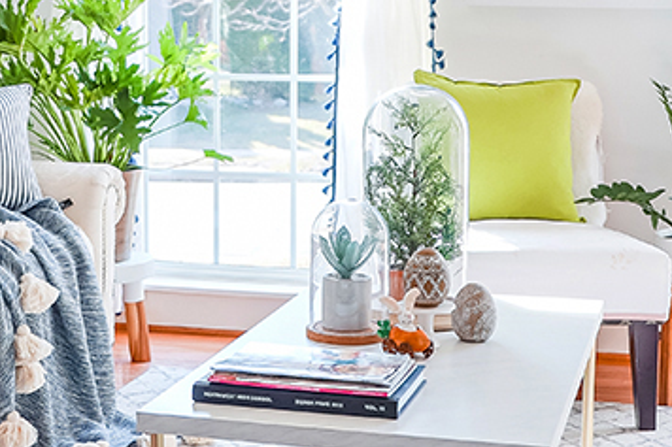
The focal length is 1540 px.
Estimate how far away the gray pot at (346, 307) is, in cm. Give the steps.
Opposite edges: (346, 277), (346, 332)
Real span ≈ 9.9 cm
Span in the image = 332 - 277 = 55 px
Depth = focal length × real span / span in the image = 1540 × 9.9 / 55 = 277.2 cm
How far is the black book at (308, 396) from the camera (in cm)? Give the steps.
Opposite edges: (192, 399), (419, 390)
Real span ≈ 34.9 cm
Span in the image = √((419 - 192)² + (399 - 390)²) = 227 px
Depth = focal length × real span / span in the image = 1540 × 34.9 / 227 = 236.8 cm
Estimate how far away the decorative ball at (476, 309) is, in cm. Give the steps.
Opposite edges: (474, 281), (474, 343)
Real span ≈ 11.2 cm
Span in the image = 343 - 281 = 62 px
Depth = focal length × real span / span in the image = 1540 × 11.2 / 62 = 278.2 cm
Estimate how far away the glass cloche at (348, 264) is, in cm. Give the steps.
Opposite edges: (352, 200), (346, 344)
Real span ≈ 26.2 cm
Span in the image = √((352 - 346)² + (344 - 200)²) = 144 px
Depth = focal length × real span / span in the image = 1540 × 26.2 / 144 = 280.2 cm
